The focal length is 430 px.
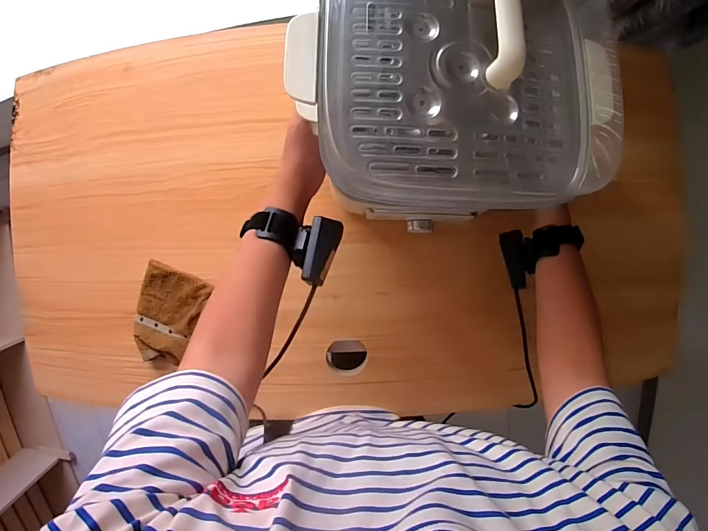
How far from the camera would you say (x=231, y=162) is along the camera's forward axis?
0.569 metres

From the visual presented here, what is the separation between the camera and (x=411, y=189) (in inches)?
12.79

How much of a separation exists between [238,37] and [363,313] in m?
0.451

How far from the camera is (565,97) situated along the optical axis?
1.033ft

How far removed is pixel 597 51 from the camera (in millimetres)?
300

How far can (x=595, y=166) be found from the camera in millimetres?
316

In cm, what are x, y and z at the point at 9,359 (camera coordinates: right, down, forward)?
(-154.9, 46.1, 143.5)

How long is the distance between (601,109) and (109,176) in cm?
63.8

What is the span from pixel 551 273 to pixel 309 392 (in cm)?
40.5

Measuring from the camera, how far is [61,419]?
1.416 metres

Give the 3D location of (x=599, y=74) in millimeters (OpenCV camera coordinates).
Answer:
(217, -163, 303)

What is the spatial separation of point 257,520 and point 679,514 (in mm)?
262

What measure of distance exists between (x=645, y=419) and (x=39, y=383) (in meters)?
1.966

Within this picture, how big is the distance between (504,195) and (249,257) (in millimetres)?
241

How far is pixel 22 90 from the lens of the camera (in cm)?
54.5

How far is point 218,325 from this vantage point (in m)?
0.365

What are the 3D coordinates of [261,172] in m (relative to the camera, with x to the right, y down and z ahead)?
(-0.130, -0.128, 0.577)

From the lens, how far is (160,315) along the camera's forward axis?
1.965 ft

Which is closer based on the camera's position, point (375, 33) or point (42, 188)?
point (375, 33)

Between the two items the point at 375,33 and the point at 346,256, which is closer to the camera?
the point at 375,33
